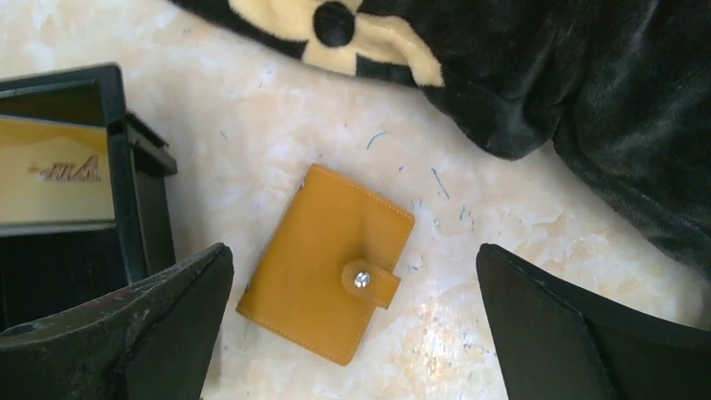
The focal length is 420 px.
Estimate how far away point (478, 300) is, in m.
0.279
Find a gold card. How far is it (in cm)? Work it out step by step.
Pixel: (41, 158)
Edges: (42, 120), (45, 222)
Apparent span = √((45 − 42)² + (222 − 120)²) = 102 px
Real span ≈ 5.5 cm
Distance = focal length × real span ÷ apparent span = 420 × 5.5 ÷ 102 = 22.6 cm
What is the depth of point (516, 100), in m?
0.243
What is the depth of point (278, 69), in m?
0.296
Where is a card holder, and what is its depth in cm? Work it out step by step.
Pixel: (323, 279)
Edges: (294, 342), (372, 190)
Apparent span = √((372 − 294)² + (342 − 190)²) = 171 px
Real span ≈ 10.4 cm
Distance = focal length × real span ÷ apparent span = 420 × 10.4 ÷ 171 = 25.5 cm
